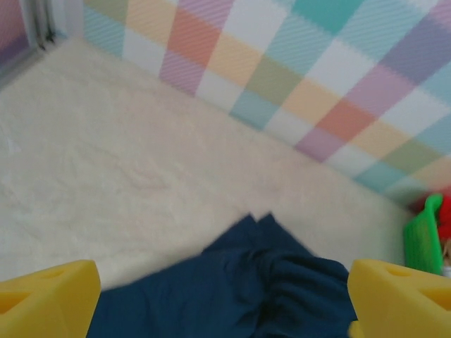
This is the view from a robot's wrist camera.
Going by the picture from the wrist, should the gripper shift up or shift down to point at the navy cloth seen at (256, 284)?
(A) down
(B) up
(A) down
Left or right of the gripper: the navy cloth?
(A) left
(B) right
(B) right
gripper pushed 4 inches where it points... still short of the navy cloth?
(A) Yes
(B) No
(A) Yes
